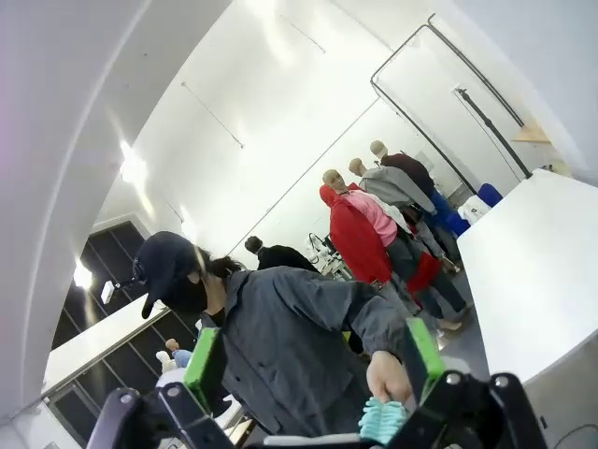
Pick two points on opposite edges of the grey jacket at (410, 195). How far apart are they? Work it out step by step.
Real size: about 83.0 cm
Edges: (367, 170), (434, 210)
Size in the image = sqrt((434 - 367)^2 + (210 - 170)^2) = 78 px
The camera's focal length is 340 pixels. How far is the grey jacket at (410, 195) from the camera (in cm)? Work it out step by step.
Distance from the camera = focal length * real size / size in the image = 340 * 83.0 / 78 = 361.8 cm
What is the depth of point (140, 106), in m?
1.921
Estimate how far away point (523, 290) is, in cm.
81.0
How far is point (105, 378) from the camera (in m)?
5.404
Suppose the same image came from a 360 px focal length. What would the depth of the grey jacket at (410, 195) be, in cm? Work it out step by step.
Distance from the camera = focal length * real size / size in the image = 360 * 83.0 / 78 = 383.1 cm
